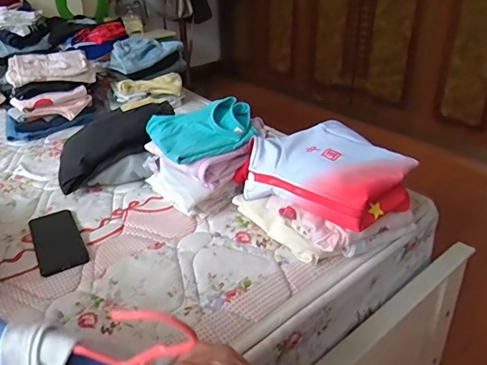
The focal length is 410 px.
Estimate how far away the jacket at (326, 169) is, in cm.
79.4
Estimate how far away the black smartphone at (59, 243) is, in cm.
74.4
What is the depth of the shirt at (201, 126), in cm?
86.2
